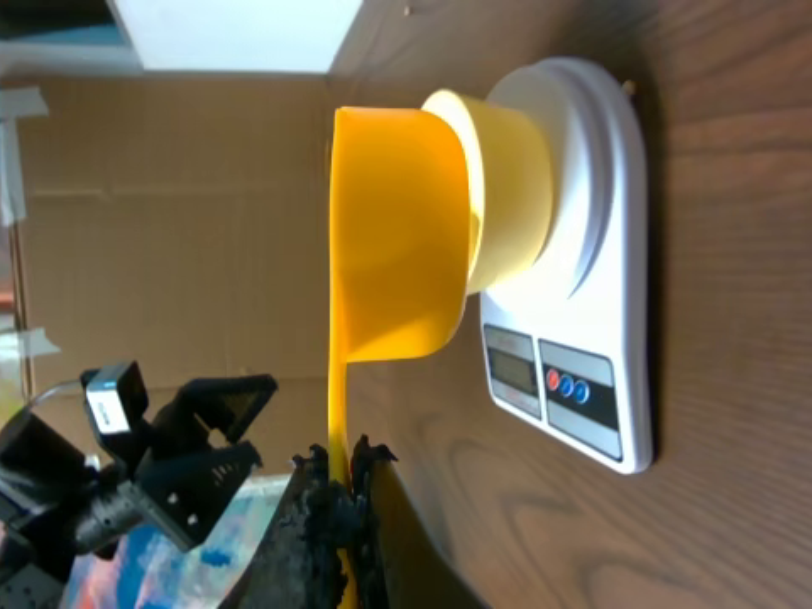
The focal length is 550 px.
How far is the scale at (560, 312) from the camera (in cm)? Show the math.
Actual size ≈ 21.6 cm
Edge pixels: (559, 58), (568, 443)
Size in pixels = √((568 - 559)² + (443 - 58)²) = 385 px
Distance = focal length · actual size / size in pixels = 550 · 21.6 / 385 = 30.9 cm
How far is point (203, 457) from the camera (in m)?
0.373
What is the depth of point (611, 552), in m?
0.309
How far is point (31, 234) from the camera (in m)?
1.021
